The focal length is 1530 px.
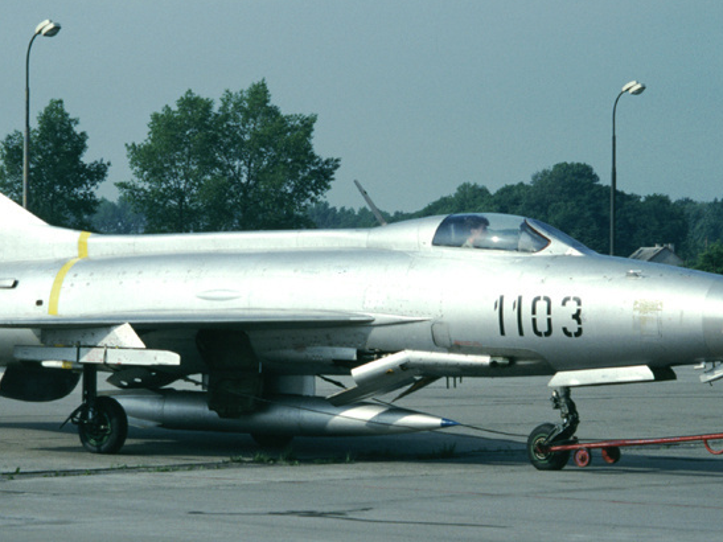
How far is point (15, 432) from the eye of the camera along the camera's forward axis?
62.0 feet

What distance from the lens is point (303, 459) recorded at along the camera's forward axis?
53.2 ft

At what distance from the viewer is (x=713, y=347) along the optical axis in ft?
45.3

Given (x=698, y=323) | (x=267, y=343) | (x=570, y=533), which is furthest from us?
(x=267, y=343)

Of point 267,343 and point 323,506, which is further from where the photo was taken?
point 267,343

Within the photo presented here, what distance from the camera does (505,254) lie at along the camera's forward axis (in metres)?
15.4

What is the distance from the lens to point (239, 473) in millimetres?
14684

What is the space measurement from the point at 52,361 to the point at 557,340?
223 inches

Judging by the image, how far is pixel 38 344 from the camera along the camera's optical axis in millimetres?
17628

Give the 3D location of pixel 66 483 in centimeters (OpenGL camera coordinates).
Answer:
(-266, -192, -1377)

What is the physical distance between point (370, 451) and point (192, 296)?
2.62 m

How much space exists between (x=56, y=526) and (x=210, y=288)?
6266mm

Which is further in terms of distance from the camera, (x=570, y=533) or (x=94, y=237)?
(x=94, y=237)

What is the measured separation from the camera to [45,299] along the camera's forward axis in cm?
1778

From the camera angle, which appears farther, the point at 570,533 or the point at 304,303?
the point at 304,303

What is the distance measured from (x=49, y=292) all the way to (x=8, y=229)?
170 centimetres

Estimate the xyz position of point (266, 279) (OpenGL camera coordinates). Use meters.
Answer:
(-1.03, -0.09, -16.61)

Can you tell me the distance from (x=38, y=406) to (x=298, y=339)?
8.28 metres

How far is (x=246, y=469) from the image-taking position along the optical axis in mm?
15083

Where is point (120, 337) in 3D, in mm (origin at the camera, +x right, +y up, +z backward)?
(-2574, -714, -16358)

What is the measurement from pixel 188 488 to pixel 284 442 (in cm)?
407

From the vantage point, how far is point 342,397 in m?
16.5

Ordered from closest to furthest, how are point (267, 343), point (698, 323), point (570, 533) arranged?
point (570, 533) → point (698, 323) → point (267, 343)
